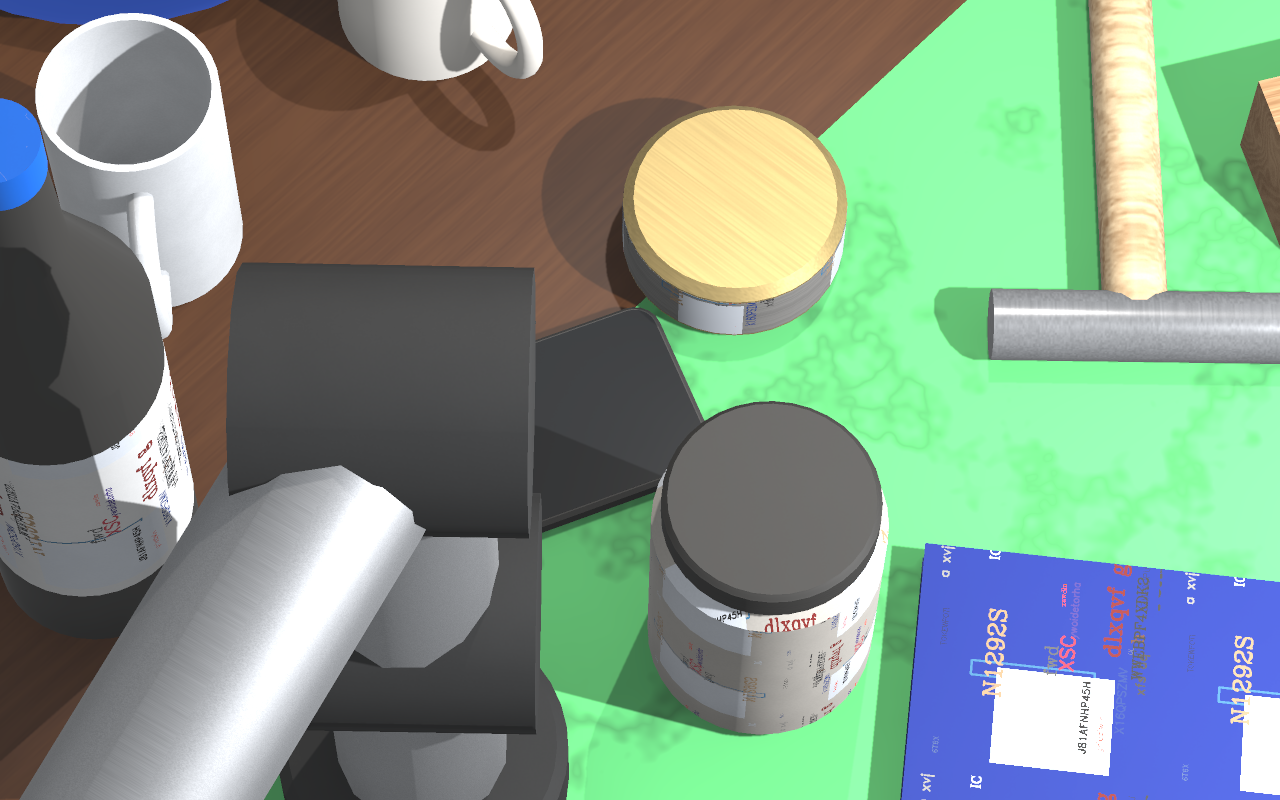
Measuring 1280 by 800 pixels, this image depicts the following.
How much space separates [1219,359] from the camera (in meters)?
1.51

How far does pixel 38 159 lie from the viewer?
121.8 centimetres

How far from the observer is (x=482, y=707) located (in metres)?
1.28

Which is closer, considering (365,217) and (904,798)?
(904,798)

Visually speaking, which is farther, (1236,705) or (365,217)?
(365,217)

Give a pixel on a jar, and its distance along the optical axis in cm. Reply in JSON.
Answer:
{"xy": [765, 567], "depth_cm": 135.4}

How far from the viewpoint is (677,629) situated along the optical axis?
1.40 m

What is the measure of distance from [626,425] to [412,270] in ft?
1.15

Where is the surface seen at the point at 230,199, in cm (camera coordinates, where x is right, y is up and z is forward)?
(-15.4, 7.5, 150.5)

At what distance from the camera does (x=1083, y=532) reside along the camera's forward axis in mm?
1494

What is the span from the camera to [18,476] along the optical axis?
1.35 m

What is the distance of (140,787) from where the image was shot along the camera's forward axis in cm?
111.7

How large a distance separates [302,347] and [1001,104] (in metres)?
0.51

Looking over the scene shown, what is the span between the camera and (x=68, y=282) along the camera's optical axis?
1.28m

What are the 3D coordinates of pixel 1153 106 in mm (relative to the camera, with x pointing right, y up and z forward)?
(198, 113, 1551)

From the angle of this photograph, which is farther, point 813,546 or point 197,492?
point 197,492

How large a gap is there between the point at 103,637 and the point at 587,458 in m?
0.19

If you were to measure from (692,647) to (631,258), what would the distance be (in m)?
0.19
